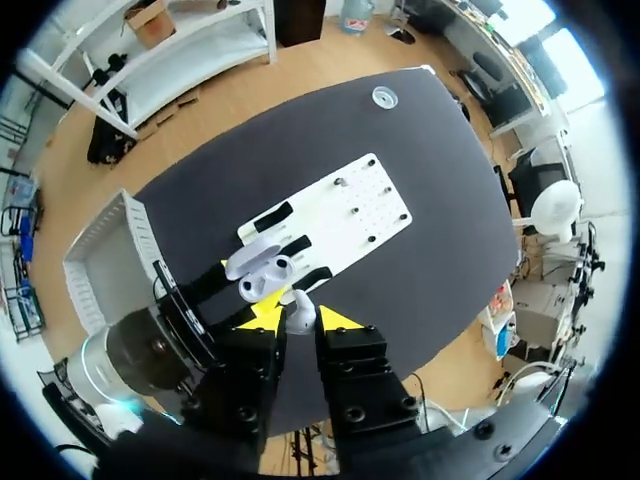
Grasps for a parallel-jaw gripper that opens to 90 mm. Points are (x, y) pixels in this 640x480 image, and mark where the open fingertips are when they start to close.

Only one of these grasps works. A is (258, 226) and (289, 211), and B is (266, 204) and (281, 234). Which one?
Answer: B

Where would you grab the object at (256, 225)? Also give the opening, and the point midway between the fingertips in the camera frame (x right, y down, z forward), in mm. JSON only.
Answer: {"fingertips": [[268, 208], [280, 229]], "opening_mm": 42, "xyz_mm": [-56, -24, 357]}

